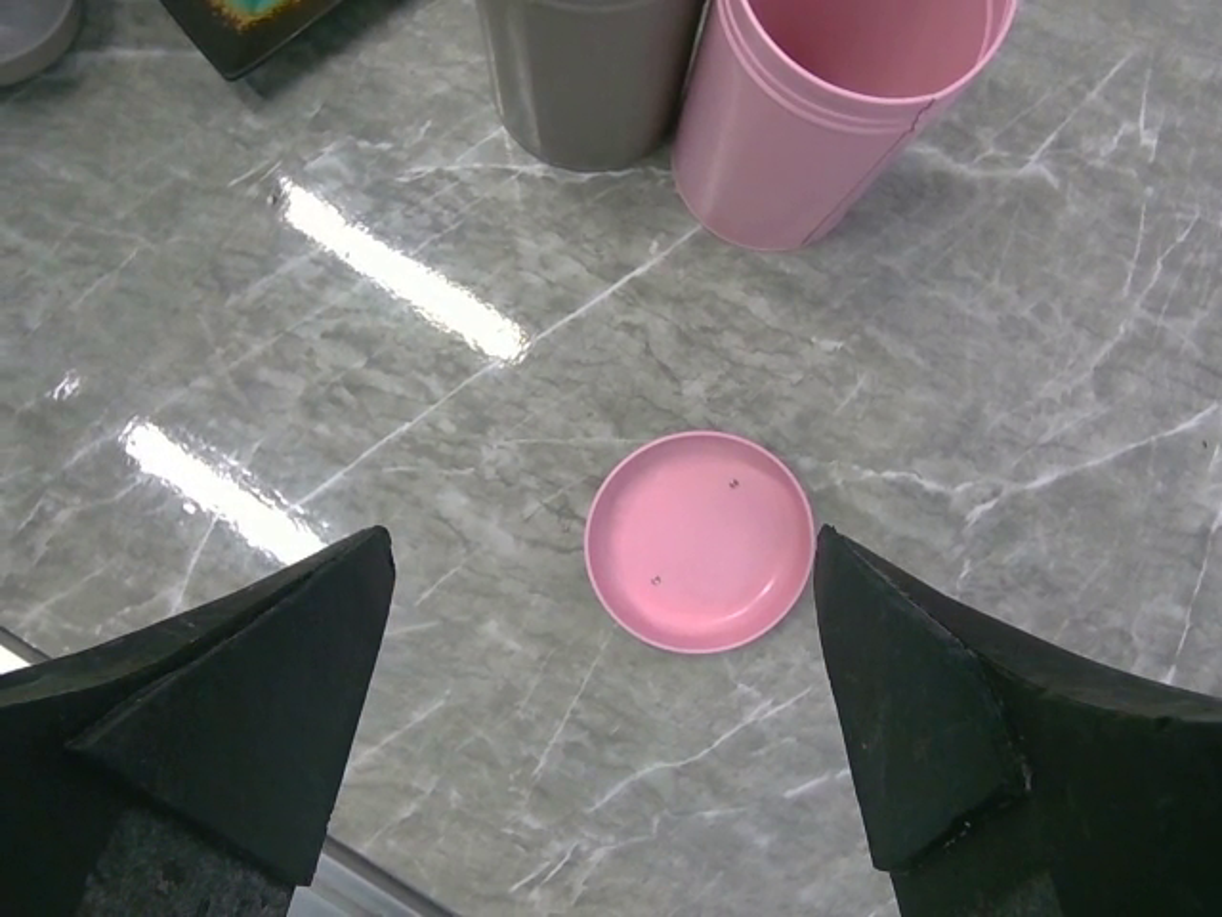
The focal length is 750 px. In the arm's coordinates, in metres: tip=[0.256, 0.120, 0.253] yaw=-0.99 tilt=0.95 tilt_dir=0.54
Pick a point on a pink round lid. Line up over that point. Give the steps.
Pink round lid: at (701, 524)
Spot straight below the gripper: (597, 524)
Error right in the picture ≈ 0.054 m
Error up in the picture ≈ 0.000 m
Picture right, in the arm's axes = (cos(yaw), sin(yaw)) = (cos(-0.99), sin(-0.99)) = (0.549, -0.836)
Picture up, in the arm's axes = (-sin(yaw), cos(yaw)) = (0.836, 0.549)
Move = error right × picture right + error up × picture up = 0.054 × (0.549, -0.836) + 0.000 × (0.836, 0.549) = (0.030, -0.045) m
Target = tip + move = (0.256, 0.120) + (0.030, -0.045) = (0.286, 0.075) m
Length of the move = √(0.030² + (-0.045)²) = 0.054 m
Lined up already (within 0.02 m)? 0.054 ≥ 0.02, so no
